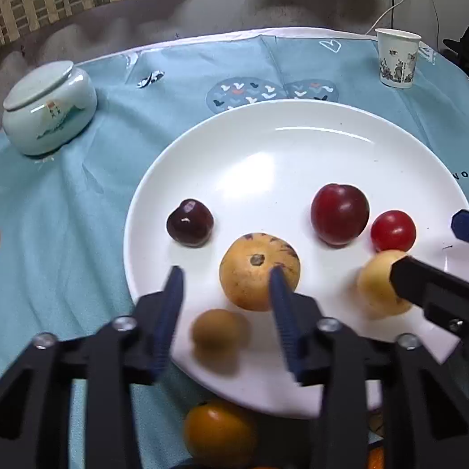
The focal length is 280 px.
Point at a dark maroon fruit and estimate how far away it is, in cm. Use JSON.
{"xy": [189, 224], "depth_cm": 18.0}
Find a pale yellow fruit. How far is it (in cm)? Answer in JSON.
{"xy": [373, 281], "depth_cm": 12.7}
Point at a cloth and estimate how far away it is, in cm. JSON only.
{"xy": [32, 240], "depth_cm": 20.5}
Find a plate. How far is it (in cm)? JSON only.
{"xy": [256, 163], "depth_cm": 23.6}
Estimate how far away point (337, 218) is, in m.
0.159
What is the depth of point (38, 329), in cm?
15.5
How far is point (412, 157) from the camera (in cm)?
20.2
